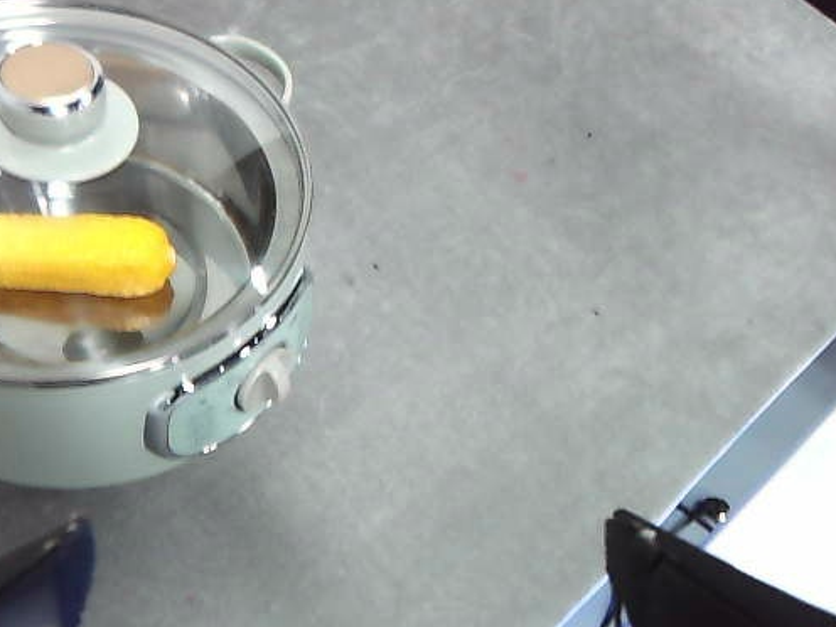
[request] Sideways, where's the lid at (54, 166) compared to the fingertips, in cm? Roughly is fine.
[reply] left 13 cm
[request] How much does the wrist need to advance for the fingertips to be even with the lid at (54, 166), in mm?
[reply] ~230 mm
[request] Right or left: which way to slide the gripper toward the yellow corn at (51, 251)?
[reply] left
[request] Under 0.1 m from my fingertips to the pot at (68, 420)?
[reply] nope
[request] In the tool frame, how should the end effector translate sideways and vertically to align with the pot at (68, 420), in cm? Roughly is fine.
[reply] left 13 cm, down 6 cm
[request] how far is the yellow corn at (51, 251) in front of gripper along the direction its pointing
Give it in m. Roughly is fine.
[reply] ~0.28 m
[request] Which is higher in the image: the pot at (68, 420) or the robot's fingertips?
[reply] the pot at (68, 420)
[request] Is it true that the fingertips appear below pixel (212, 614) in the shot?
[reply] nope
